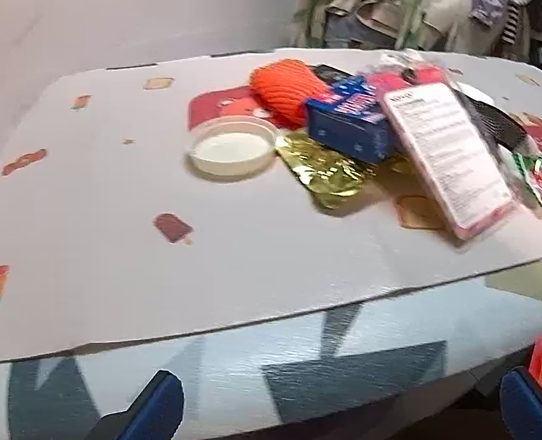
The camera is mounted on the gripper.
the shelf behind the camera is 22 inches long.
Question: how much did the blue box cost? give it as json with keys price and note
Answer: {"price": null, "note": "can't tell the price from the photo"}

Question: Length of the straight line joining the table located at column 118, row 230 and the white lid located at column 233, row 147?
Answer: 143 millimetres

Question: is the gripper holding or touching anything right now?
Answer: no, nothing

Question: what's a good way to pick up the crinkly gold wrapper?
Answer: pinch a raised fold gently, since it looks thin and could tear or crumple.

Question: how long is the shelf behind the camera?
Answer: the shelf behind the camera is 22 inches long.

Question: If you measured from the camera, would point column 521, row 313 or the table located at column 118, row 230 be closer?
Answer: point column 521, row 313

